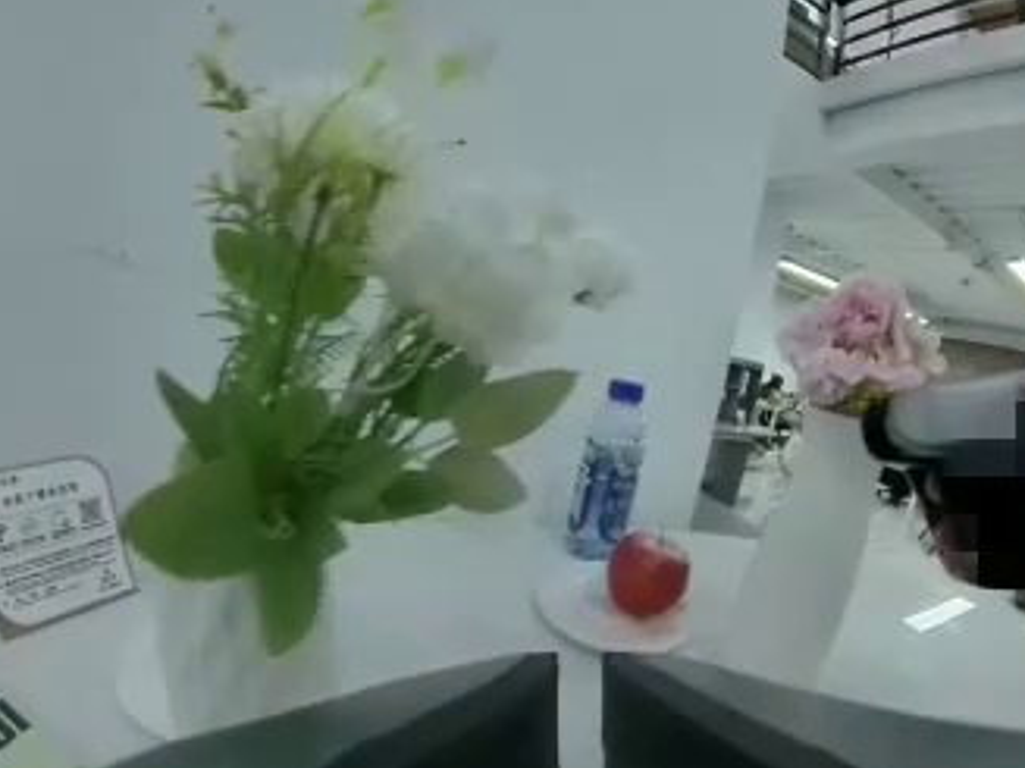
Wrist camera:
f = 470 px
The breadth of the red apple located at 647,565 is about 0.073 m.
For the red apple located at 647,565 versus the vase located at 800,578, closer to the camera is the vase.
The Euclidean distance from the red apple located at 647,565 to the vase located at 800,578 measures 0.138 m.
